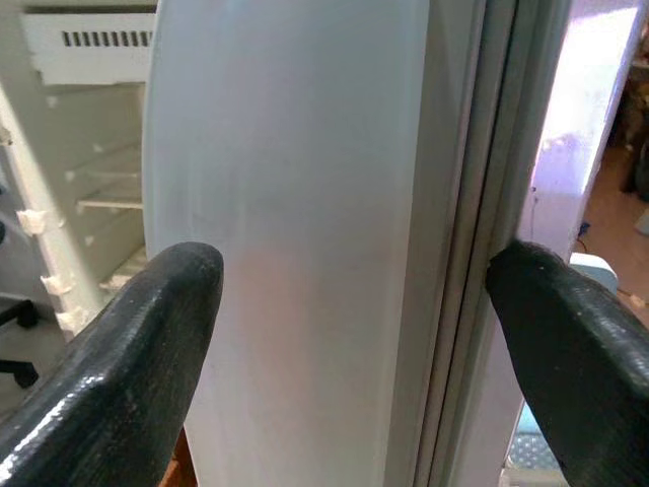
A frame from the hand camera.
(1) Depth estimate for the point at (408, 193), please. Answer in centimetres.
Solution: 10.0 centimetres.
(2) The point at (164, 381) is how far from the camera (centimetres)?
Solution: 6.6 centimetres.
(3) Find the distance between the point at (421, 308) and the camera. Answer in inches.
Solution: 4.2 inches.
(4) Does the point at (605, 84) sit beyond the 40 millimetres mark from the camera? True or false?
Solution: True.
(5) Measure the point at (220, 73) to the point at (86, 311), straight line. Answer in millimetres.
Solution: 713 millimetres.
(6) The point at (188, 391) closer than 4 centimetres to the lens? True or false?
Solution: False.
